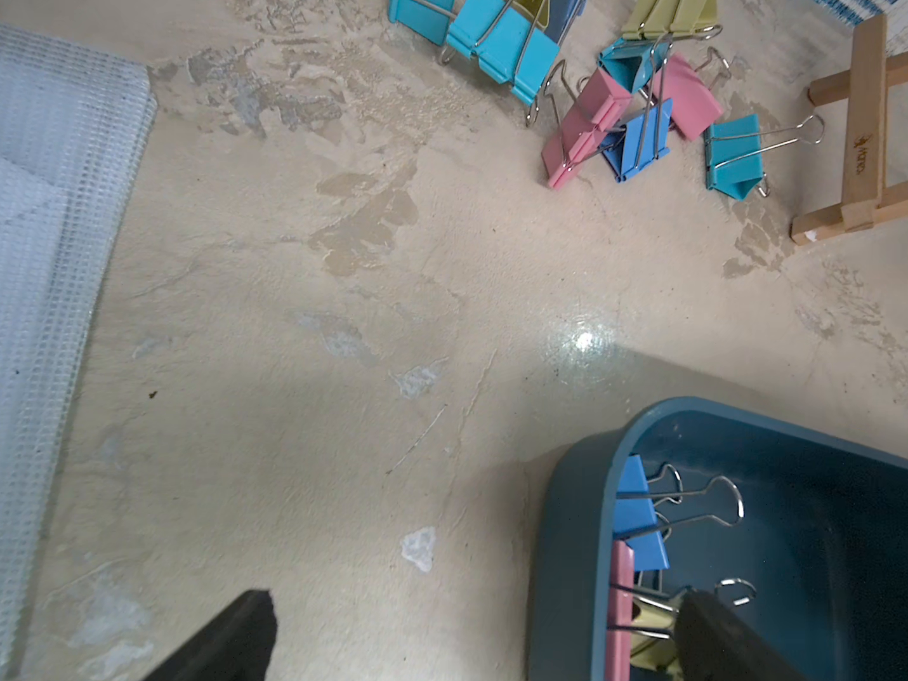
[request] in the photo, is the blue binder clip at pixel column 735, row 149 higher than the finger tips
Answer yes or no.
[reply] Yes.
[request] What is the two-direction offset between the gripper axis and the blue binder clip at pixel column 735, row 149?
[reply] It's 18 centimetres to the right and 8 centimetres up.
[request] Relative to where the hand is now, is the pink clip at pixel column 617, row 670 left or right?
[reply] Right, that's it.
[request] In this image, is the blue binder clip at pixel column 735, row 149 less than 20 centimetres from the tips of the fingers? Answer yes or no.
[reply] no
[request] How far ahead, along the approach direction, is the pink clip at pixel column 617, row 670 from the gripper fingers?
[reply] Estimated 4 centimetres.
